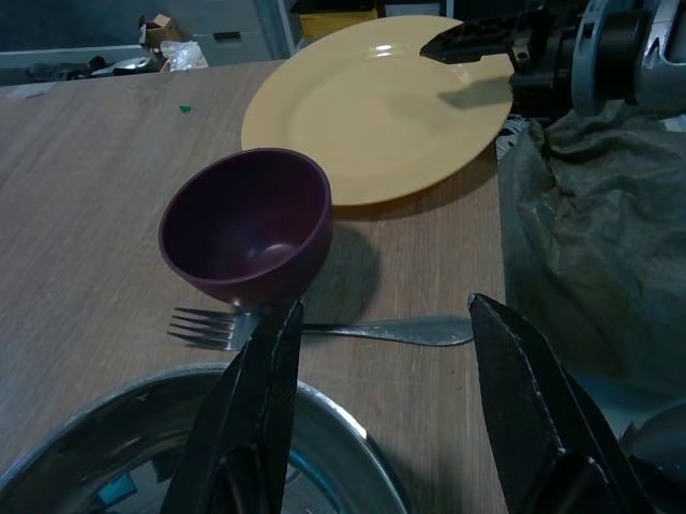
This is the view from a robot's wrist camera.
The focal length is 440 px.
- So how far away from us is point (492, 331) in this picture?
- It's roughly 0.092 metres from the lens.
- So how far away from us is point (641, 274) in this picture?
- It's roughly 0.593 metres from the lens.
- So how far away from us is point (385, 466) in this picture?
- It's roughly 0.144 metres from the lens.
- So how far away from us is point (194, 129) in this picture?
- It's roughly 0.403 metres from the lens.
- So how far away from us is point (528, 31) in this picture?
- It's roughly 0.271 metres from the lens.
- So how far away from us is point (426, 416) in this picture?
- It's roughly 0.217 metres from the lens.
